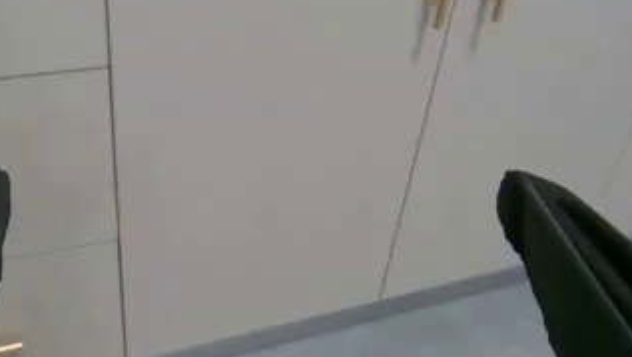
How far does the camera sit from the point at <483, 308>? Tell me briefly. Its depth is about 122.8 centimeters.
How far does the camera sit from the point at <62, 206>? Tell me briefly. Its depth is about 69.6 centimeters.
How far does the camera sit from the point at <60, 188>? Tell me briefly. Its depth is about 68.2 centimeters.
